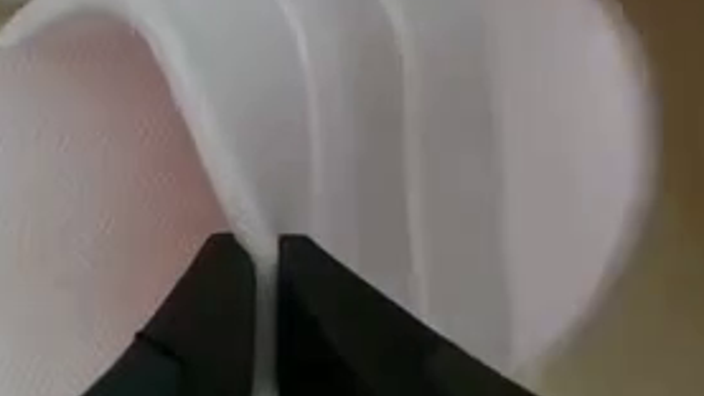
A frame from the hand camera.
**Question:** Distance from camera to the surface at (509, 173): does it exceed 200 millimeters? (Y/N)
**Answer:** N

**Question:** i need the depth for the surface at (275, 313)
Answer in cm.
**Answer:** approx. 9.2 centimeters

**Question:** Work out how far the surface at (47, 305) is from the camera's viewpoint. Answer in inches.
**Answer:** approx. 5.1 inches

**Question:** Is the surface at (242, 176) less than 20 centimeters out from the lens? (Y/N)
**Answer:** Y

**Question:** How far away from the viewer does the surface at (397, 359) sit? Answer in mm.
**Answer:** approx. 74 millimeters

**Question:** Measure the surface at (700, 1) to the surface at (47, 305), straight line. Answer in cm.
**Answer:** approx. 21.9 centimeters

